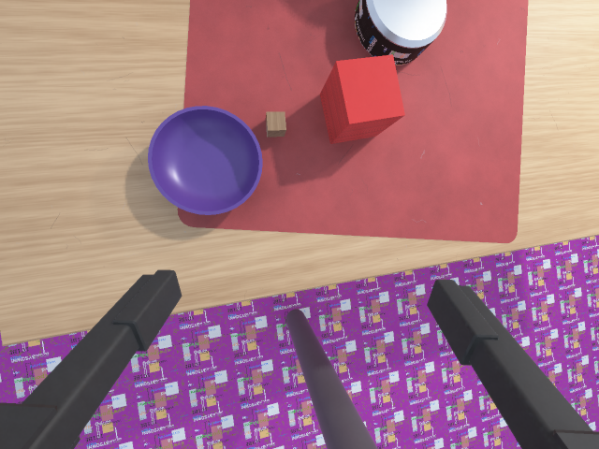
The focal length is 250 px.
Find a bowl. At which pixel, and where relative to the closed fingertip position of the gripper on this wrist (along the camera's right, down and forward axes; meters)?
(205, 160), offset (-0.088, -0.087, 0.120)

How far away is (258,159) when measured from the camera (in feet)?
0.707

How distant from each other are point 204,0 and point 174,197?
0.189m

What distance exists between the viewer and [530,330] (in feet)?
4.525

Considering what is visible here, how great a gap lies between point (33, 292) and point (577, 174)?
59.6 cm

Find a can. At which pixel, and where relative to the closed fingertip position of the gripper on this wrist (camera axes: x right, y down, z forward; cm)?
[399, 26], offset (9.1, -21.1, 12.1)

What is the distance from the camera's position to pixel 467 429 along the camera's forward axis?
1.306 m

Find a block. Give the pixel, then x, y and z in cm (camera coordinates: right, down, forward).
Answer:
(361, 98), at (5.1, -10.4, 20.3)

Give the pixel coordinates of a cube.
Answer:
[275, 123]

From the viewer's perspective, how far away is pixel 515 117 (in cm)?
29.3

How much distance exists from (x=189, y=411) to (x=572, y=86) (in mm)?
1478

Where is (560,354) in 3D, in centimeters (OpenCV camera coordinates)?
(150.7, 74.9, 141.7)

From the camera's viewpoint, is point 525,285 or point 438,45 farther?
point 525,285

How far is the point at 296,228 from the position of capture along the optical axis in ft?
0.805

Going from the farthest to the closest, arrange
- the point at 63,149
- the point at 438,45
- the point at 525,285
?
the point at 525,285 → the point at 438,45 → the point at 63,149

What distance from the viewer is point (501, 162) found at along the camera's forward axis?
28.9 centimetres

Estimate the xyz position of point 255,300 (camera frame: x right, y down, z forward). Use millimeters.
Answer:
(-196, 344, 1107)

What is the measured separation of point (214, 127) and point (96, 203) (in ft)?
0.401

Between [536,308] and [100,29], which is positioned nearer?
[100,29]

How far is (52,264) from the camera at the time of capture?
0.208 meters

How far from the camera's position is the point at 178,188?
217mm
